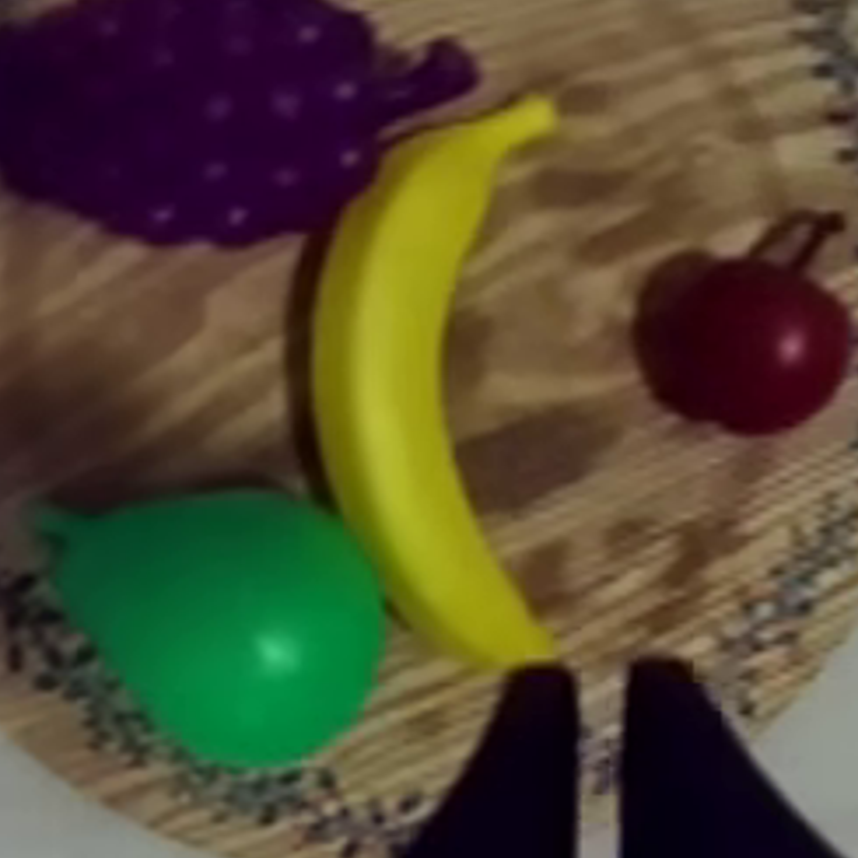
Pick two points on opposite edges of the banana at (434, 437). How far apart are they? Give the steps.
Physical span: about 13.5 cm
Endpoints: (434, 131), (434, 646)
Span in pixels = 646 - 131 = 515 px
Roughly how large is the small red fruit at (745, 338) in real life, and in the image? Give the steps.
Physical span: about 4.7 cm
Endpoints: (738, 262), (754, 436)
Span in pixels = sqrt((754 - 738)^2 + (436 - 262)^2) = 175 px
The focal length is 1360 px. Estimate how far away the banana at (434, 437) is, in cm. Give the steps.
Distance = focal length * physical span / span in pixels = 1360 * 13.5 / 515 = 35.7 cm
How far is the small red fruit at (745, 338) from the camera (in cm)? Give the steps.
Distance = focal length * physical span / span in pixels = 1360 * 4.7 / 175 = 36.5 cm
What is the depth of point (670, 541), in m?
0.400
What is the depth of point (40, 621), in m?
0.344
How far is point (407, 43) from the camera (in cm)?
36.3
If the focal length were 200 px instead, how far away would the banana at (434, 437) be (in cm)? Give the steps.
Distance = focal length * physical span / span in pixels = 200 * 13.5 / 515 = 5.2 cm
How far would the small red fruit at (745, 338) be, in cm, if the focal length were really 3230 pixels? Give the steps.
Distance = focal length * physical span / span in pixels = 3230 * 4.7 / 175 = 86.7 cm
